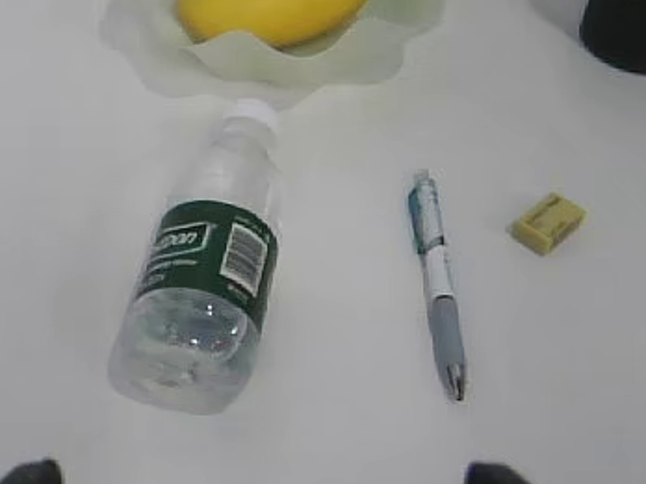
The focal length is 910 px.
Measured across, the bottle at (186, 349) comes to 54 mm.
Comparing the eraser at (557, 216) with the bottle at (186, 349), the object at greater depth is the eraser.
